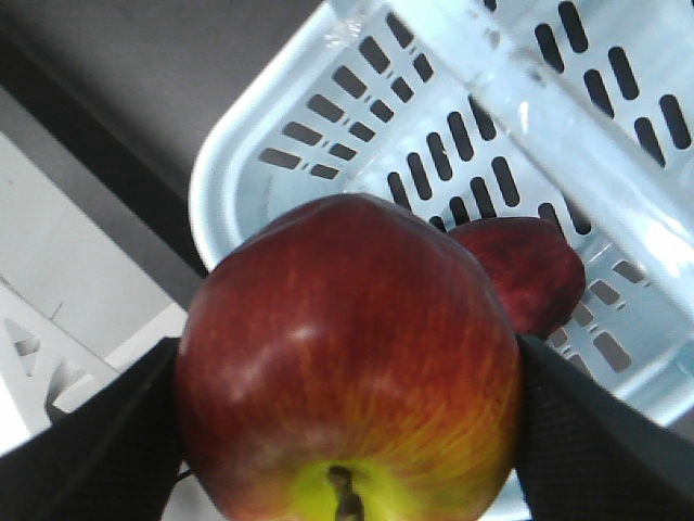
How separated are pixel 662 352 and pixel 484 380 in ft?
0.548

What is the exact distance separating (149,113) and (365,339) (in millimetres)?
365

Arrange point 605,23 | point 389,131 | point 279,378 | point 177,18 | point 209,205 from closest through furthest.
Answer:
point 279,378 < point 209,205 < point 605,23 < point 389,131 < point 177,18

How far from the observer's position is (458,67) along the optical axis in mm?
130

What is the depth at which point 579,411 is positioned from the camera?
3.37 inches

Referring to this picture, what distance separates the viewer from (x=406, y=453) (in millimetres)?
92

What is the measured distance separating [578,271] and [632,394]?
6.3 centimetres

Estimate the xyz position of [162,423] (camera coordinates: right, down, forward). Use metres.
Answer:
(-0.034, 0.033, 0.098)

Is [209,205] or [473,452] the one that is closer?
[473,452]

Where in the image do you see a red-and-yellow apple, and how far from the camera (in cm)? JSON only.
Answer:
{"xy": [347, 347], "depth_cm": 8.8}

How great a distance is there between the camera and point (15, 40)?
0.426 meters

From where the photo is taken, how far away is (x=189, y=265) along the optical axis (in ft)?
1.077

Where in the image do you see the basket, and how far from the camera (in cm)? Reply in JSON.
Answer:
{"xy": [326, 109], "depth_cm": 25.0}

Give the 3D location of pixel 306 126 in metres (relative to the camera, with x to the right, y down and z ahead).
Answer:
(-0.020, -0.054, 0.249)

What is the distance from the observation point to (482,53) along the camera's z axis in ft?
0.418

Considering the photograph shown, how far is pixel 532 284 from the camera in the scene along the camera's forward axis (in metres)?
0.250

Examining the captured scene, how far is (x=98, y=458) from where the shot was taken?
7.3cm

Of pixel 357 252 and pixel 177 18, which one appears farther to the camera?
pixel 177 18

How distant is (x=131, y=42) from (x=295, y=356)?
39.2 centimetres
